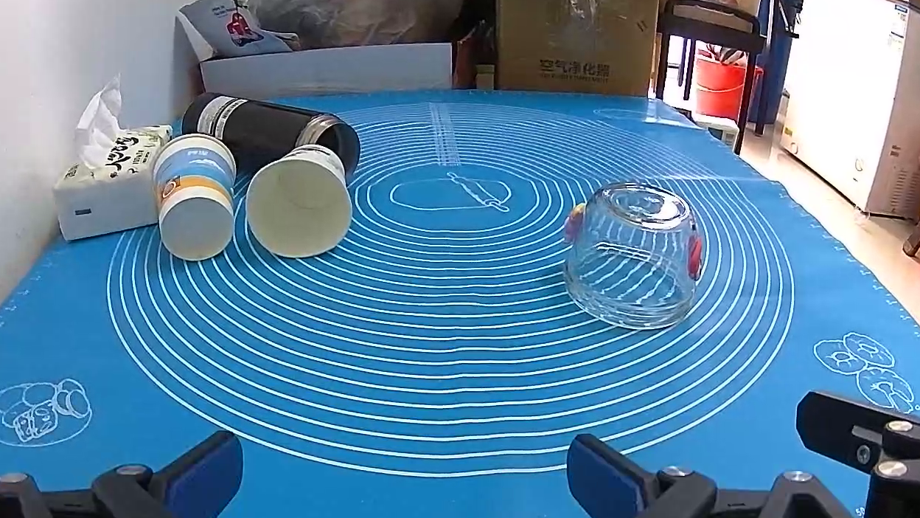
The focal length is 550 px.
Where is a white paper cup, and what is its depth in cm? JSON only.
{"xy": [298, 201], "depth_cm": 34.3}
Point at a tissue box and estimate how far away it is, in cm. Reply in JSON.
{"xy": [110, 198], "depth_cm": 38.9}
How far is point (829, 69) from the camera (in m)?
1.51
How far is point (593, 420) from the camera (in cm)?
23.8
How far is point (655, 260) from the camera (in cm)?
27.4
